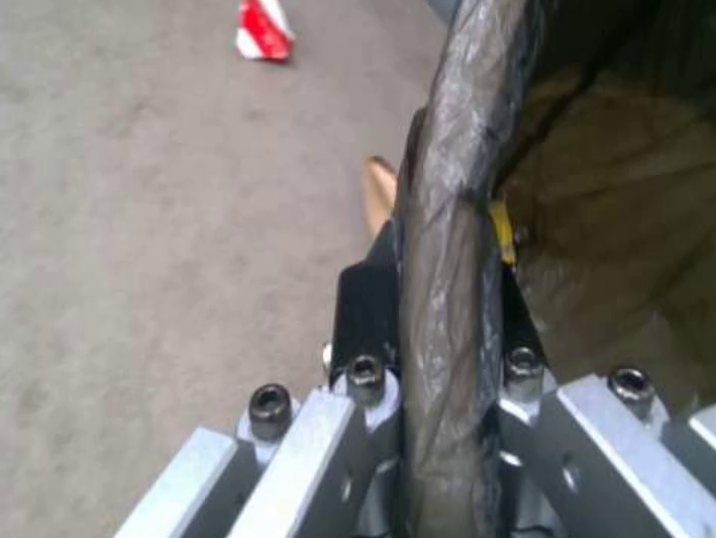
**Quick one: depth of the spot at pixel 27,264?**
0.550 metres

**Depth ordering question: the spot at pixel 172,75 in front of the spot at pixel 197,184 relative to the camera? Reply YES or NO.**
NO

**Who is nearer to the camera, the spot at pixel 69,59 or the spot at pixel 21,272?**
The spot at pixel 21,272

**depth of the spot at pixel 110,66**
0.753 metres

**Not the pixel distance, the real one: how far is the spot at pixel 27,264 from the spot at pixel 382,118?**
0.476 metres

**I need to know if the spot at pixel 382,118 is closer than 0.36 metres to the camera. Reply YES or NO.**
NO

